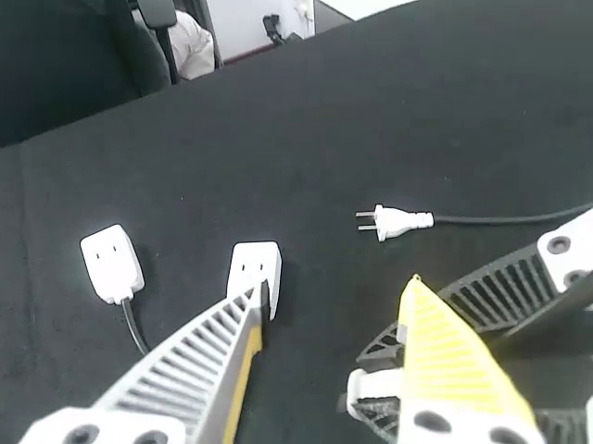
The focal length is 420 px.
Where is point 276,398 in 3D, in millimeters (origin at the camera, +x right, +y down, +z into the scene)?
(-5, 102, 235)

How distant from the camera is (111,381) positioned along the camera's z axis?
25.2cm

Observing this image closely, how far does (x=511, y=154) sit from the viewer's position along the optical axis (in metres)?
0.327

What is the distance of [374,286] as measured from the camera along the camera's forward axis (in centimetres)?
27.1

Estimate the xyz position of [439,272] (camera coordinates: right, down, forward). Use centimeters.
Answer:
(9.9, 3.6, 27.1)

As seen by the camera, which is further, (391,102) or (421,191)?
(391,102)

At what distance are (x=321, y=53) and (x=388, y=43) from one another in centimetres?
7.0

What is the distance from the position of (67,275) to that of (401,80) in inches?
13.05

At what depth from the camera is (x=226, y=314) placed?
4.24 inches

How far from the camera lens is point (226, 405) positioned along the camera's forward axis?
0.291ft

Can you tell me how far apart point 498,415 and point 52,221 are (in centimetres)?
35.0

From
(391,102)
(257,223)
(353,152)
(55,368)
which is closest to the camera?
(55,368)

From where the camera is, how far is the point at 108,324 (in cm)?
27.6

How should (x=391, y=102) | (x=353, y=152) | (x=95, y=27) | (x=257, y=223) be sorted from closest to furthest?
(x=257, y=223) → (x=353, y=152) → (x=391, y=102) → (x=95, y=27)

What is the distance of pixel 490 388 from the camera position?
80mm

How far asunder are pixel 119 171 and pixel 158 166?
35 mm

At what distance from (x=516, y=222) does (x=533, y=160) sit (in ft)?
0.213

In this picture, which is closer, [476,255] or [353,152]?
[476,255]

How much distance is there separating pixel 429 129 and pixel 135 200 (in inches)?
9.87

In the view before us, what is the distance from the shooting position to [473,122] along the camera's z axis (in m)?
0.354

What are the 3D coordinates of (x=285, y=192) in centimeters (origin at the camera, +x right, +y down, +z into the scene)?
(0.0, -1.8, 32.9)

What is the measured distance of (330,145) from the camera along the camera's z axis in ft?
1.169
